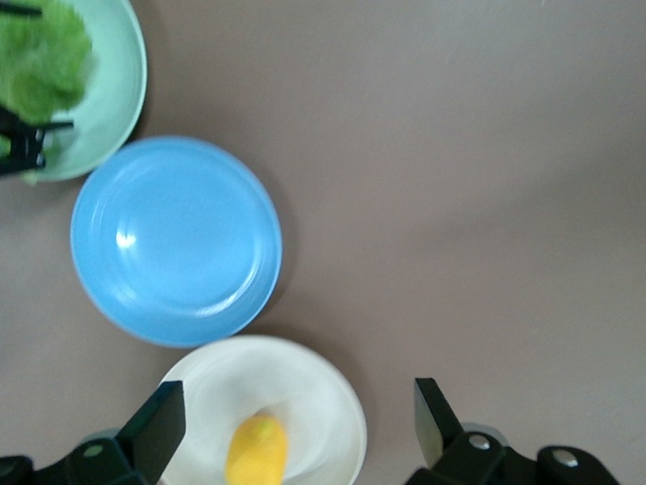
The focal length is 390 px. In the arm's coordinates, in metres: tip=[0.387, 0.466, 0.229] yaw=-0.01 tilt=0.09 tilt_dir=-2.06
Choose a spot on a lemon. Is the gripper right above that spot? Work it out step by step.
Lemon: pixel (256, 459)
Going straight down, the gripper lands at: (322, 258)
Gap right in the picture ≈ -0.061 m
Gap up in the picture ≈ -0.178 m
Picture right, in the arm's axes = (cos(yaw), sin(yaw)) = (cos(-0.01), sin(-0.01)) = (1.000, -0.010)
Picture up, in the arm's axes = (-sin(yaw), cos(yaw)) = (0.010, 1.000)
Move = gap right × picture right + gap up × picture up = -0.061 × (1.000, -0.010) + (-0.178) × (0.010, 1.000) = (-0.063, -0.177) m
Target = tip + move = (0.387, 0.466) + (-0.063, -0.177) = (0.324, 0.289) m
Length of the move = √((-0.063)² + (-0.177)²) = 0.188 m
Lined up (within 0.02 m)? 0.188 ≥ 0.02, so no
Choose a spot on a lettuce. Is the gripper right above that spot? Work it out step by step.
Lettuce: pixel (45, 50)
Going straight down, the gripper lands at: (322, 258)
Gap right in the picture ≈ -0.222 m
Gap up in the picture ≈ 0.187 m
Picture right, in the arm's axes = (cos(yaw), sin(yaw)) = (cos(-0.01), sin(-0.01)) = (1.000, -0.010)
Picture up, in the arm's axes = (-sin(yaw), cos(yaw)) = (0.010, 1.000)
Move = gap right × picture right + gap up × picture up = -0.222 × (1.000, -0.010) + 0.187 × (0.010, 1.000) = (-0.220, 0.189) m
Target = tip + move = (0.387, 0.466) + (-0.220, 0.189) = (0.167, 0.655) m
Length of the move = √((-0.220)² + 0.189²) = 0.290 m
Lined up (within 0.02 m)? 0.290 ≥ 0.02, so no
